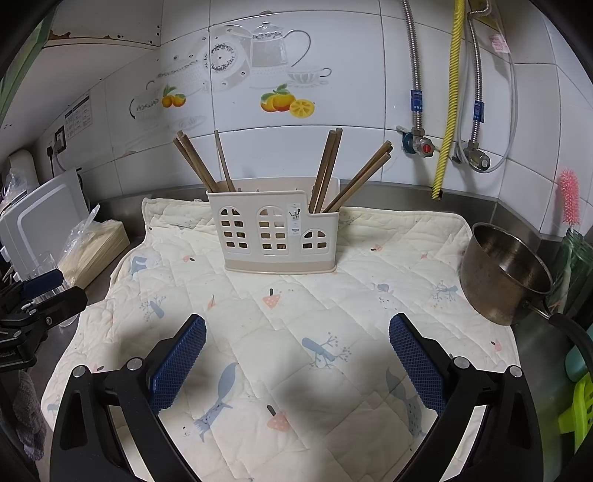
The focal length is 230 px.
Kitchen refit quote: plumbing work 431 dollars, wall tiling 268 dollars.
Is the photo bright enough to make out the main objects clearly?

Yes, the scene is lit well enough to see the main objects clearly.

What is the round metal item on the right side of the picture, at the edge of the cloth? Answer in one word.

Pot

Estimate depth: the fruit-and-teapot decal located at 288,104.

14.0 in or so.

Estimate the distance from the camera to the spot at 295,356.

That's 9.8 in.

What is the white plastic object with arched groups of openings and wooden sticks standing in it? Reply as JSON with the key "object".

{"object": "basket"}

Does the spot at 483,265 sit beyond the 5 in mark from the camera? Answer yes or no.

Yes.

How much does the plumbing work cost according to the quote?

The plumbing work costs 431 dollars.

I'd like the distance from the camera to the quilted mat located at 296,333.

Roughly 10.9 in from the viewpoint.

